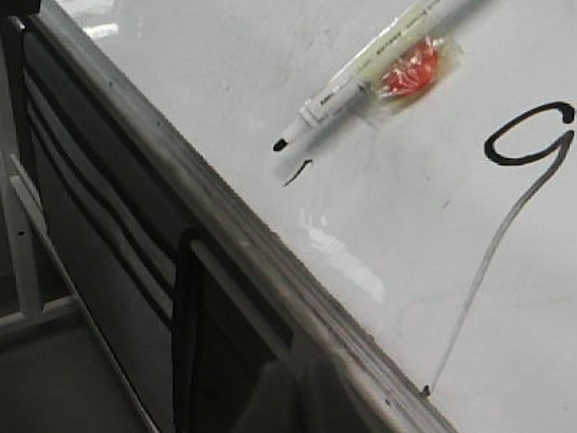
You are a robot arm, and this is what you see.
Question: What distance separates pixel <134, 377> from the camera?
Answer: 74.6 cm

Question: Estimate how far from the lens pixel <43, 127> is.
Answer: 75.6 cm

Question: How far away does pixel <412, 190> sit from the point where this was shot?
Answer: 31.5 cm

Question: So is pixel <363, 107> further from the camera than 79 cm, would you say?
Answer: no

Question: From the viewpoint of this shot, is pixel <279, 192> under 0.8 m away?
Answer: yes

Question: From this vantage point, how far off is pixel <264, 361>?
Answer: 49.0 cm

